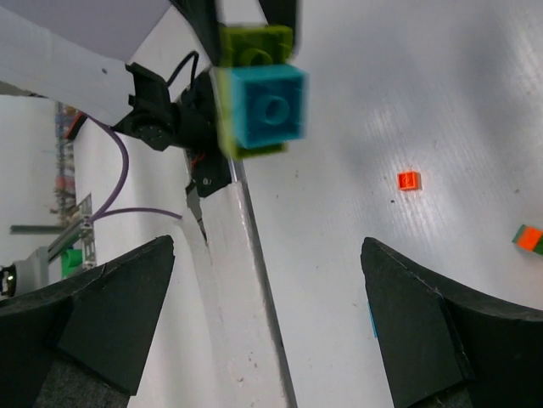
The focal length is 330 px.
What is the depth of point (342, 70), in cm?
37.9
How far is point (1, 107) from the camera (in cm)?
200.3
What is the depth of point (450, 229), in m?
0.292
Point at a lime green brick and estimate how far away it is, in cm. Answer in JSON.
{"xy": [263, 44], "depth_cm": 15.4}
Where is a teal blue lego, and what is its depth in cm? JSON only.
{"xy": [268, 93], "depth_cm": 14.9}
